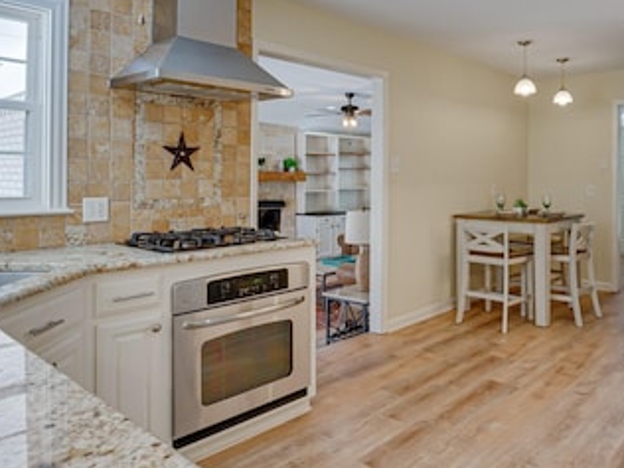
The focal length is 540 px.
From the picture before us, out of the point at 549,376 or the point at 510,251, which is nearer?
the point at 549,376

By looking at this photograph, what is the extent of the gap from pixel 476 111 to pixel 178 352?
3.85 meters

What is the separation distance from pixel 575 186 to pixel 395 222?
2.55 metres

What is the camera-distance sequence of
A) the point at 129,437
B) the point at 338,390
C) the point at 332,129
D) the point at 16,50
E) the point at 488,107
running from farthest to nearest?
the point at 332,129
the point at 488,107
the point at 338,390
the point at 16,50
the point at 129,437

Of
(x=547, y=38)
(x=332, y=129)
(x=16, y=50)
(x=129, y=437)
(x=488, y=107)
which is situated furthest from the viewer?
(x=332, y=129)

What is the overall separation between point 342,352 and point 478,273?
194 cm

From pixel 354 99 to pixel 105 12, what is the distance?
495 cm

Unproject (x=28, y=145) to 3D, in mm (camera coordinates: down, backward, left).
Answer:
(-442, -2722, 1315)

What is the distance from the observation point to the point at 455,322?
452 centimetres

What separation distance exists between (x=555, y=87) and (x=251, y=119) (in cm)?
403

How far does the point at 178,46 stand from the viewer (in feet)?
8.66

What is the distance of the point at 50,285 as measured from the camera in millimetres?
1959

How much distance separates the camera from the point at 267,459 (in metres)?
2.55

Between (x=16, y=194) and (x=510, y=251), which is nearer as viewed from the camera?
(x=16, y=194)

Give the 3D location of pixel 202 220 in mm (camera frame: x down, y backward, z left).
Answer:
(-99, -3177, 595)

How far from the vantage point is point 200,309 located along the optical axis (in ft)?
8.16

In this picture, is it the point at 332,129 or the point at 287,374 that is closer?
the point at 287,374

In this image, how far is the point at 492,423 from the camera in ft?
8.97

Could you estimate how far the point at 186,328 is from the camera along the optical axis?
245 centimetres

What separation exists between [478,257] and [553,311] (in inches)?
40.6

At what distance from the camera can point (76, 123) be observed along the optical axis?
2727 millimetres

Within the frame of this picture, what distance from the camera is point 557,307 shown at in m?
4.96

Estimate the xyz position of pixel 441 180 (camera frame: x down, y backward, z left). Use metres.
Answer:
(-0.50, -4.77, -1.19)
